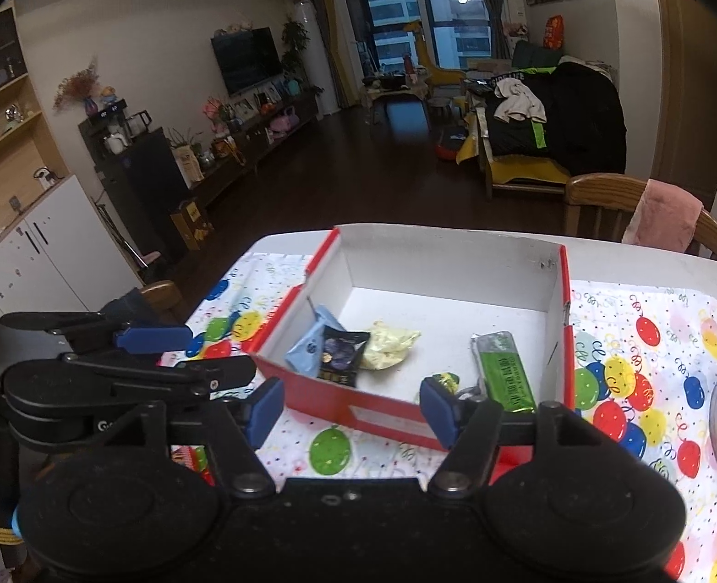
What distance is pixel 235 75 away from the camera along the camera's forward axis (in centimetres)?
291.1

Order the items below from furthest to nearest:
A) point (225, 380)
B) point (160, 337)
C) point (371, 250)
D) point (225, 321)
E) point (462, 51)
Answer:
point (462, 51), point (225, 321), point (371, 250), point (160, 337), point (225, 380)

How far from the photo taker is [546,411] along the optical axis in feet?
0.260

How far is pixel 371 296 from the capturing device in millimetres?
477

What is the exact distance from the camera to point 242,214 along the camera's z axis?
244.1 cm

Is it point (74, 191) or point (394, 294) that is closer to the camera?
point (394, 294)

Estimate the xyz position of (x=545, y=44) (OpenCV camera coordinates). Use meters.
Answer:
(1.577, -2.104, 1.986)

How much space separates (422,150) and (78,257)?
2.626 m

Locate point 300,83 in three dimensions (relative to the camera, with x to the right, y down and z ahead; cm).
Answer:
(-72.9, -268.5, 376.6)

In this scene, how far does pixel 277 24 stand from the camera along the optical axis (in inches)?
129.00

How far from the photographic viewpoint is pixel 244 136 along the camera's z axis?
2.832m

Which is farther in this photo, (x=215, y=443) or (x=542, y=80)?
(x=542, y=80)

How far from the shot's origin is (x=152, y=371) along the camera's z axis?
0.399 feet

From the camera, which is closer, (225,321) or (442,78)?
(225,321)

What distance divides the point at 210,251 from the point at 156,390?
2263mm

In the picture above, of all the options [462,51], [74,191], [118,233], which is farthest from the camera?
[462,51]

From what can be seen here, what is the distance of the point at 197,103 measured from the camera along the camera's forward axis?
2.534 meters

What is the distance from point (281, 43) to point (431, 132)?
7.780 ft

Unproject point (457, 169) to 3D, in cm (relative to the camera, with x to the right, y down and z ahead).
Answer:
(71.2, -88.7, 229.6)

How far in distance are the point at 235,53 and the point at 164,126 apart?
4.307 feet

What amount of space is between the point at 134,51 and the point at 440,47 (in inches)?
144.31

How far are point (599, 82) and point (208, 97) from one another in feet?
10.264

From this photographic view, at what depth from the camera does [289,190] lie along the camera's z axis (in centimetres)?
257.0
